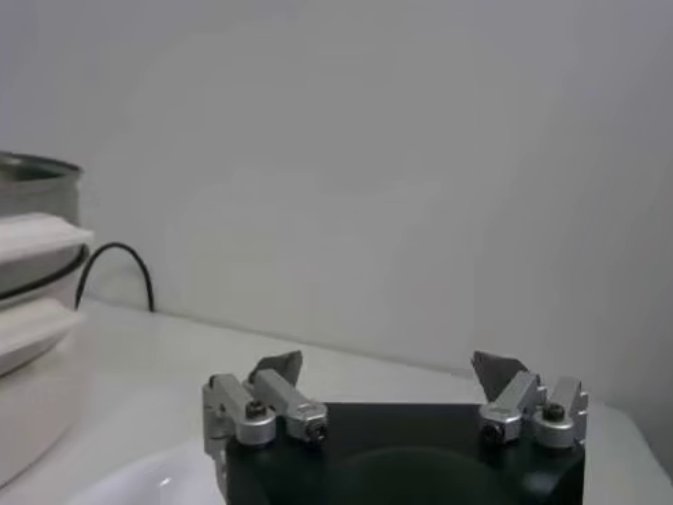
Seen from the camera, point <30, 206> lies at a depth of 12.4 inches.
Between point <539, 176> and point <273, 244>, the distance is 13.1 inches.
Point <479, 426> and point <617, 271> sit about 16.6 inches from each other.
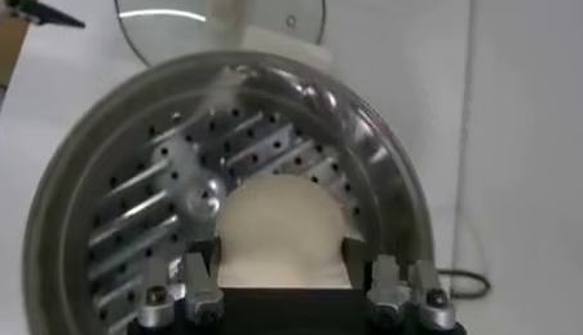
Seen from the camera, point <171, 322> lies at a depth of 5.7 inches.
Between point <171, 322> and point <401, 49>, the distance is 21.0 inches.
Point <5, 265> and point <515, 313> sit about 21.7 inches from each other.
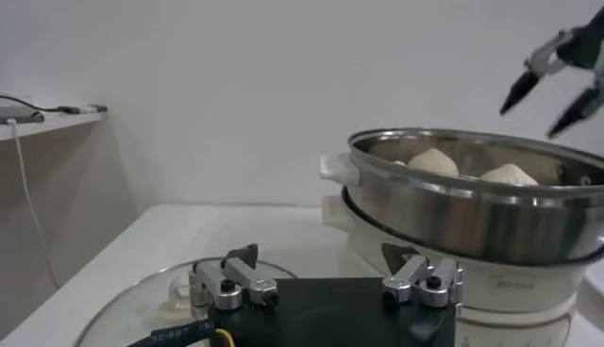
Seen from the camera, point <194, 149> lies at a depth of 27.4 inches.
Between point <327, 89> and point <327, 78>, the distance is 0.8 inches.
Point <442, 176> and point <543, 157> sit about 9.9 inches from each other.
